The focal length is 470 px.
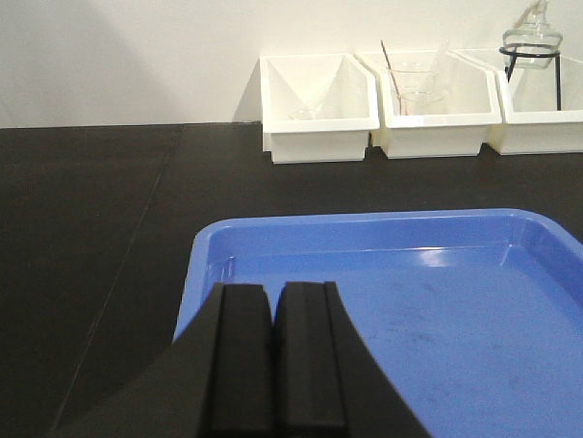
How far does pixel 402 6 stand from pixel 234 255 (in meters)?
0.545

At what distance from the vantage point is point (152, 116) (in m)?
0.813

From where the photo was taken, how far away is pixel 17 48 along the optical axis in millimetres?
737

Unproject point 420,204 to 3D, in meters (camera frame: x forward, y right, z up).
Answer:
(0.552, 0.149, 0.017)

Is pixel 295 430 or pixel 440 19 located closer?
pixel 295 430

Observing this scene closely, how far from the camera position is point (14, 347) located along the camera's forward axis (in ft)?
1.184

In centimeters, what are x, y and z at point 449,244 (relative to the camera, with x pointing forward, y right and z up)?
(47.3, 15.5, -2.4)

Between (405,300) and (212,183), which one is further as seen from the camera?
(212,183)

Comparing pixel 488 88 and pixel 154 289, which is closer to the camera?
pixel 154 289

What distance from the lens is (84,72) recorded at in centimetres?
76.6

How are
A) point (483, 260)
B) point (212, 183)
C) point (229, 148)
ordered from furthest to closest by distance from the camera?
point (229, 148) > point (212, 183) > point (483, 260)

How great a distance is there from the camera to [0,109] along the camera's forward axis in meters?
0.781

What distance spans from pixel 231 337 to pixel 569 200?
0.565 metres

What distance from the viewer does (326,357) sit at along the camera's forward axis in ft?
0.283

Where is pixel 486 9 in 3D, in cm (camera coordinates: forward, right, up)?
(77.9, 32.0, 34.6)

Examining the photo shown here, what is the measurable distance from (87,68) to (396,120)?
0.510 meters

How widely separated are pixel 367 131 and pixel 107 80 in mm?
447

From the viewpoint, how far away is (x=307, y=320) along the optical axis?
9.6cm

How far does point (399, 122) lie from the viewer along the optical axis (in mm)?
630

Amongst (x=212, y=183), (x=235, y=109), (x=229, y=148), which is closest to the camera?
(x=212, y=183)

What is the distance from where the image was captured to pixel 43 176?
633 millimetres

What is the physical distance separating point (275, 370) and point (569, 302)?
39.4 centimetres

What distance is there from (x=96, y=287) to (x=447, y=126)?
0.482 metres
